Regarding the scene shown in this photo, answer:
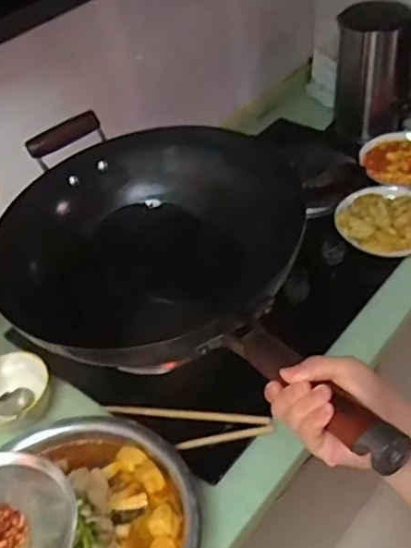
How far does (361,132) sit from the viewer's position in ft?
4.301

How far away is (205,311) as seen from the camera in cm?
72.2

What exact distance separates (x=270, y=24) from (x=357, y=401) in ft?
3.817

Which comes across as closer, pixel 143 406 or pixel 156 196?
pixel 156 196

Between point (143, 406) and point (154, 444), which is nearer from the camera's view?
point (154, 444)

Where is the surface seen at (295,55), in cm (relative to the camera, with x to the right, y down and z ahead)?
(21.2, -51.3, 142.1)

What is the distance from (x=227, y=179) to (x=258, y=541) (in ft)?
3.375

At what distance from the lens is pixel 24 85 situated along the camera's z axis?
978 millimetres

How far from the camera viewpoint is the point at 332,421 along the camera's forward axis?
1.346ft

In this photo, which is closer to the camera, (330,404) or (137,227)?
(330,404)

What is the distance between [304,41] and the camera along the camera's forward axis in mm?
1407

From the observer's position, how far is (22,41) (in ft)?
3.148

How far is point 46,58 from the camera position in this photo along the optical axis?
982mm

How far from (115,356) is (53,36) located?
0.641 m

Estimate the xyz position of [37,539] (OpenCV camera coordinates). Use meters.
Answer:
(-0.162, 0.255, 0.565)

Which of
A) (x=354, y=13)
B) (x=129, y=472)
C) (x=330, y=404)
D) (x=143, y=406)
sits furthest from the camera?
(x=354, y=13)

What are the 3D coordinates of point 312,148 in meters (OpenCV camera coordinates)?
(0.230, -0.269, 1.279)

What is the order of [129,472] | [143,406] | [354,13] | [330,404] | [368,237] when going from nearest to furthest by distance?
[330,404] → [129,472] → [143,406] → [368,237] → [354,13]

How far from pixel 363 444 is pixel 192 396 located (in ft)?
1.455

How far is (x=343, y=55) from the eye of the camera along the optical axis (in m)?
1.216

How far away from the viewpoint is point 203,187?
27.37 inches

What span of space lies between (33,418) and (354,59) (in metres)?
0.917

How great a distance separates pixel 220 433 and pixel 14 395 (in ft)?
0.983
